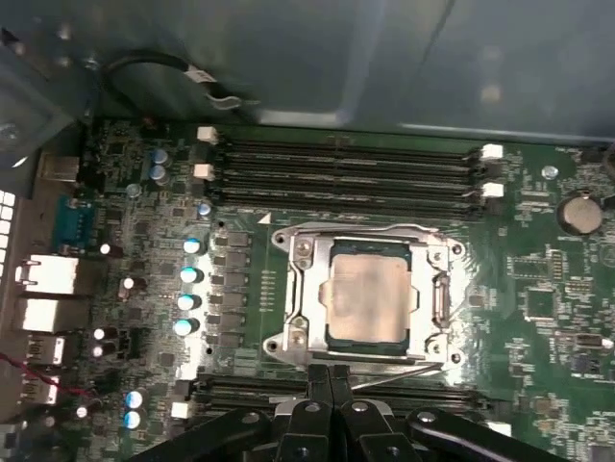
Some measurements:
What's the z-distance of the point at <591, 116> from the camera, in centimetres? 18.4 cm
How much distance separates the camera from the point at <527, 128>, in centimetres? 20.0 cm
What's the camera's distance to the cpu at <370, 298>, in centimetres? 19.1 cm
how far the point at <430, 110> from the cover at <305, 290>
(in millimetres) 109 mm
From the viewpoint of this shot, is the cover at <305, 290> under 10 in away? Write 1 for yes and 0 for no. 1
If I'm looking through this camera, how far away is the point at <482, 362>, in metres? 0.194 m
